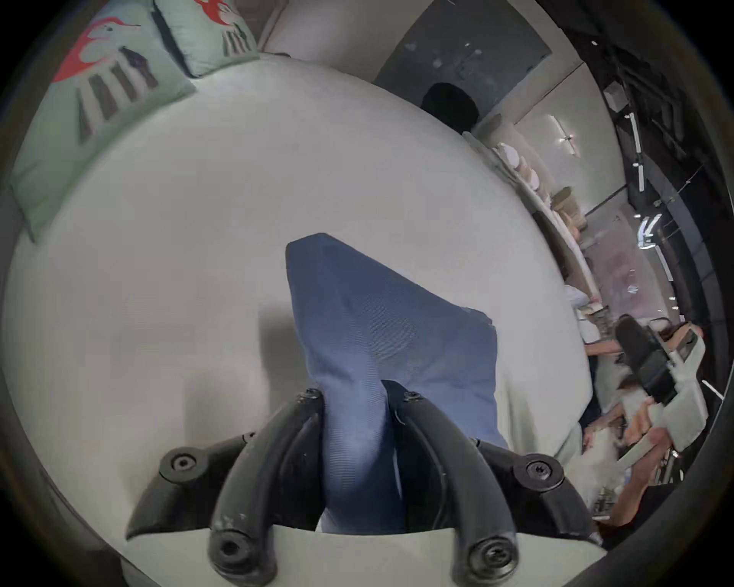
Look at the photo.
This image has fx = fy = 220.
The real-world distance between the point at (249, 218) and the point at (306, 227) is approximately six centimetres.
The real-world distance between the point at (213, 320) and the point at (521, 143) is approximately three hundred fifty-nine centimetres.
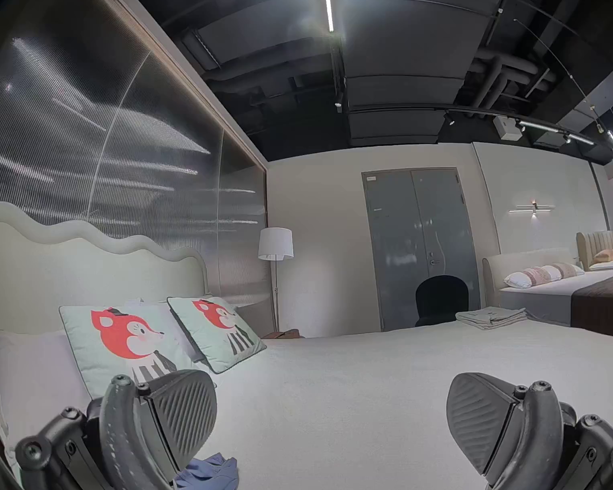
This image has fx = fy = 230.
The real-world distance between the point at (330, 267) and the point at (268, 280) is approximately eighty-three centimetres.
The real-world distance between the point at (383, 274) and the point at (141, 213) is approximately two hundred sixty-two centimetres.
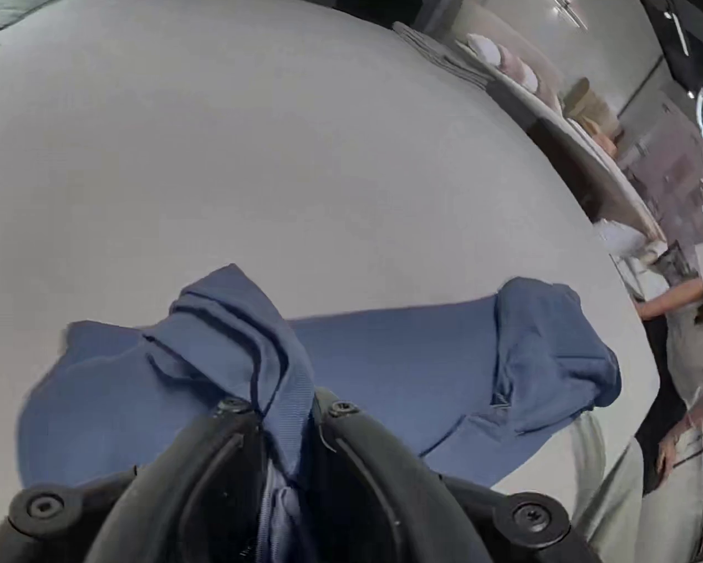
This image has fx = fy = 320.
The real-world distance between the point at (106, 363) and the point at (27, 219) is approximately thirteen centimetres.
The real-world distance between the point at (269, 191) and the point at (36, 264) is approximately nineteen centimetres.
